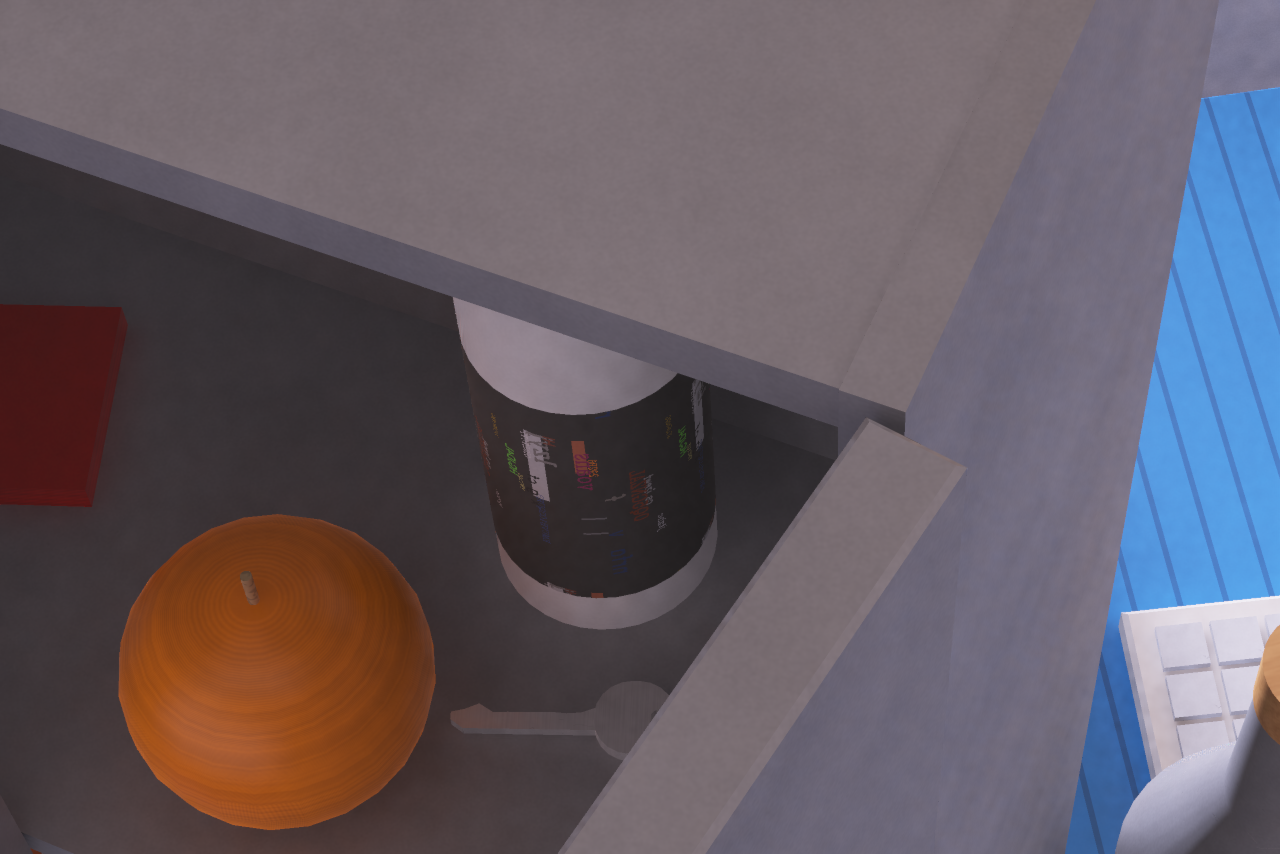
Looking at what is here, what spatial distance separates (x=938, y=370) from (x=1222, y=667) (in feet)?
2.097

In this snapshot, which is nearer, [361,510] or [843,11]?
[843,11]

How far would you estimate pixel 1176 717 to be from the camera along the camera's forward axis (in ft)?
3.130

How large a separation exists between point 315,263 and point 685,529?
0.436 ft

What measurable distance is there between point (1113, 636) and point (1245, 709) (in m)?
0.057

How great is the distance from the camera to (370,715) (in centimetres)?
59.9

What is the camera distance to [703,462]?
2.065ft

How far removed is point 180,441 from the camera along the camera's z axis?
0.695 m

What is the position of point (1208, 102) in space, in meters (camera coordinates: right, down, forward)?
(0.224, -0.128, 1.117)

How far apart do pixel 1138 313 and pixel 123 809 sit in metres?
0.258

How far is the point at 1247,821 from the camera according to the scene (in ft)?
2.264

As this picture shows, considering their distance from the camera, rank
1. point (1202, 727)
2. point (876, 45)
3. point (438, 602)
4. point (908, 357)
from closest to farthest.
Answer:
point (908, 357) < point (876, 45) < point (438, 602) < point (1202, 727)

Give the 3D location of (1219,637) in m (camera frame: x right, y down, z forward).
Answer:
(0.198, 0.072, 0.969)

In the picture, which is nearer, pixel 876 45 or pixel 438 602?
pixel 876 45

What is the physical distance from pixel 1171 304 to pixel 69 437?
1.670ft

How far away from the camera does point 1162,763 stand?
3.111 ft

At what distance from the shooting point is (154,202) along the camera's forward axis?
721 millimetres

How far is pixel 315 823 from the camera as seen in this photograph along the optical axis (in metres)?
0.616

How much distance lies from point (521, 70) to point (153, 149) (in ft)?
0.162

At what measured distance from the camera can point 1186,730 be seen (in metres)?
0.951

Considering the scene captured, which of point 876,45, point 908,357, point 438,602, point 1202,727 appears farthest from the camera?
point 1202,727

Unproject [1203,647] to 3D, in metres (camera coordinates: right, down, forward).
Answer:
(0.192, 0.075, 0.968)

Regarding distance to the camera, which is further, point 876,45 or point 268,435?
point 268,435
